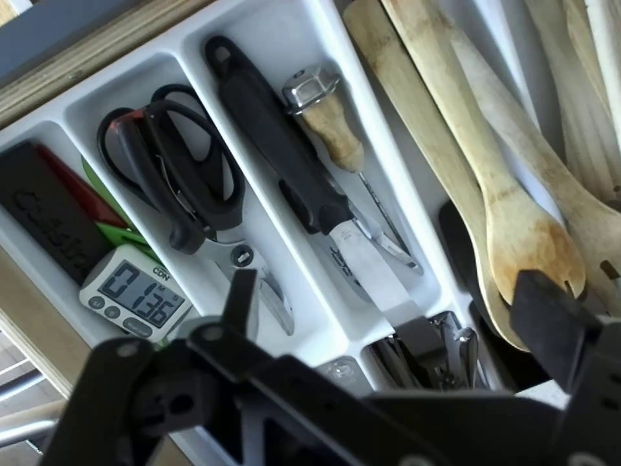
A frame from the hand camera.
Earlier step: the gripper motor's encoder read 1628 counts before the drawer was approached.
How far back from the lens is the timer at <138, 294>? Answer in mm.
366 millimeters
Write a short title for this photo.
Organized kitchen utensil drawer
Which object has the greater depth, the spot at <200, 39> or the spot at <446, 233>?
the spot at <446, 233>
From where this photo was taken, how far away is the pale divided tray at <267, 195>? Answer in mm.
328 millimeters
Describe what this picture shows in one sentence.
A black gripper reaches over an open drawer with a white divided tray holding scissors, a digital timer, black-handled tools and wooden utensils.
what depth is the point at <277, 130> at
Answer in mm.
317 millimeters
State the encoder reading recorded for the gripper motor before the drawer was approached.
1628 counts
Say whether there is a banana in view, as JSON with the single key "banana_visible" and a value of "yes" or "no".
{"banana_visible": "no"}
